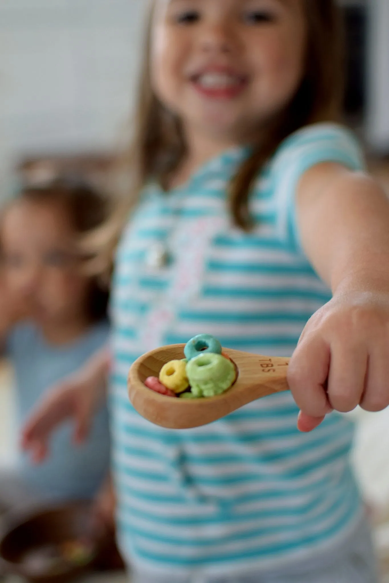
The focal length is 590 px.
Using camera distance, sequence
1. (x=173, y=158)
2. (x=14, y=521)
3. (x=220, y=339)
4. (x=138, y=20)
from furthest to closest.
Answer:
(x=138, y=20)
(x=14, y=521)
(x=173, y=158)
(x=220, y=339)

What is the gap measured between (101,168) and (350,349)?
5.71ft

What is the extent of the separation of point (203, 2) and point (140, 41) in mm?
252

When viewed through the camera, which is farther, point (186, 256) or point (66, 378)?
point (66, 378)

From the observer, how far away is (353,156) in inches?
15.3

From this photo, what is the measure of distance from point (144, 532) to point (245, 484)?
0.11 metres

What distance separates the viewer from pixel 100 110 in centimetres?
193

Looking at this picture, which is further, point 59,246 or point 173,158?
point 59,246

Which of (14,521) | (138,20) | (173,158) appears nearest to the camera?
(173,158)

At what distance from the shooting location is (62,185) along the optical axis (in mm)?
870

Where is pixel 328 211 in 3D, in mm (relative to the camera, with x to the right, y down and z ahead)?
(70, -42, 310)

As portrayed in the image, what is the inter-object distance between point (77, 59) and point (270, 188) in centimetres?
163

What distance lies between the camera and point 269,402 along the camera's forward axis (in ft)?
1.46

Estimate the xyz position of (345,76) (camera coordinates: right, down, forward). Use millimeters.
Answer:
(169, -241, 661)

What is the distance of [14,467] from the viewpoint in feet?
2.95

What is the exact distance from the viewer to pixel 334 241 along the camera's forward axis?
11.2 inches

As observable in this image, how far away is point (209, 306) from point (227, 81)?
181 mm

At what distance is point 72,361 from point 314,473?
513 mm

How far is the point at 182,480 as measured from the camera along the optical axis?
0.47 m

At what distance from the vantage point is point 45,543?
813 mm

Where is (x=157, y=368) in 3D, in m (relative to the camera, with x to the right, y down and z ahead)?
(-0.02, 0.03, 0.24)

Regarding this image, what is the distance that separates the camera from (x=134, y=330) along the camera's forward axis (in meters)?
0.50

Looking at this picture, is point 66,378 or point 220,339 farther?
point 66,378
